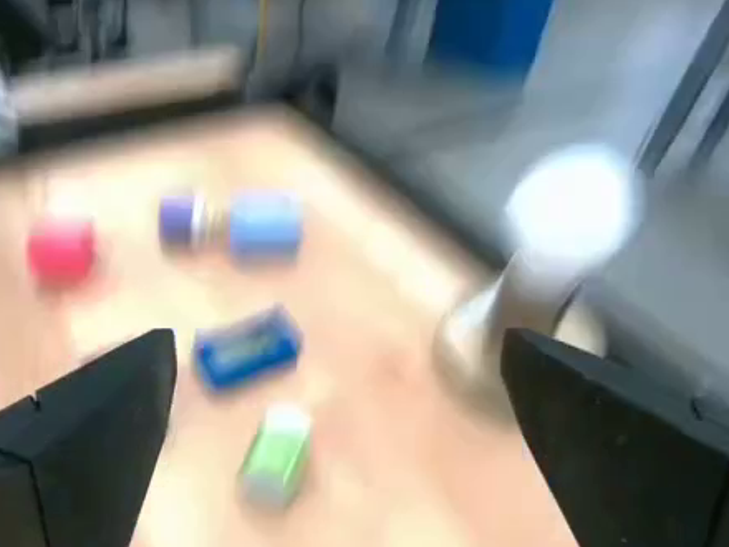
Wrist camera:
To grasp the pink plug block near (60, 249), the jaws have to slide left.
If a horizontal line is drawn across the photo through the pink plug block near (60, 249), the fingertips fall below it.
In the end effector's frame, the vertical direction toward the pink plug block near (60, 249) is down.
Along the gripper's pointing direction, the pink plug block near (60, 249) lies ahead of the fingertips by 0.26 meters.
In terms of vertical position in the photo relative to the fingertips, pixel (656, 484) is further down.
